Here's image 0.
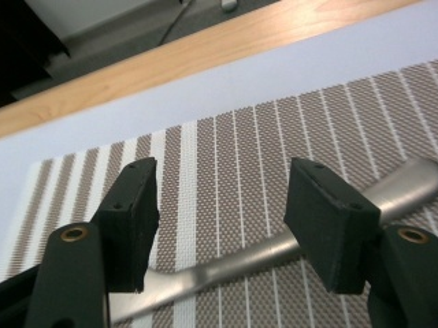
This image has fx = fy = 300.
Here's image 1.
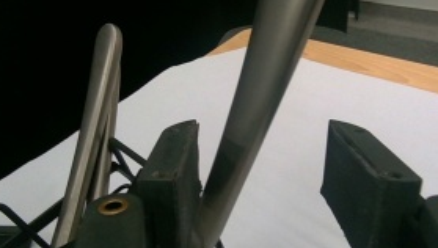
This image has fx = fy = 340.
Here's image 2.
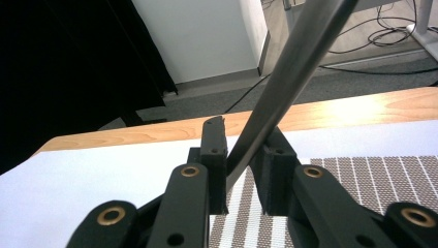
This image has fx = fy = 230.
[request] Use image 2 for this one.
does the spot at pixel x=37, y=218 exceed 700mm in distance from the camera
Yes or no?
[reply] No
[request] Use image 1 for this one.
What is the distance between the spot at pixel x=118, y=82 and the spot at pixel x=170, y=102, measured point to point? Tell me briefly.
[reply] roughly 270mm
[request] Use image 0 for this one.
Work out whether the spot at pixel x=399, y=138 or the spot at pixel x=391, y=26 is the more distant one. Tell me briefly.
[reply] The more distant is the spot at pixel x=391, y=26.
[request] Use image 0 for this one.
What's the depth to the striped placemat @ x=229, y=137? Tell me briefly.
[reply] Maybe 180mm.
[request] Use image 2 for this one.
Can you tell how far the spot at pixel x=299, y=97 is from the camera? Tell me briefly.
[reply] Depth: 1364mm.
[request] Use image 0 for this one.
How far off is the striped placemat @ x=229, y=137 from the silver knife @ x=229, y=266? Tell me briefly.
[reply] Around 76mm, point to point.
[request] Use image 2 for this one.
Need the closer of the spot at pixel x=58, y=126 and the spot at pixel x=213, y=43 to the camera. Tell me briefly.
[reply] The spot at pixel x=58, y=126, I think.
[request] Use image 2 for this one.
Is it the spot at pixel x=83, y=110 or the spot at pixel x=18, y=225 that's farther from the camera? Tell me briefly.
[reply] The spot at pixel x=83, y=110 is farther.
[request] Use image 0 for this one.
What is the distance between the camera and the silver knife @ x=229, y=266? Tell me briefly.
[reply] 140mm or so.
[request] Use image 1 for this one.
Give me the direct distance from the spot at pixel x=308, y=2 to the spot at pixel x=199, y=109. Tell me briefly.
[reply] Looks like 340mm.
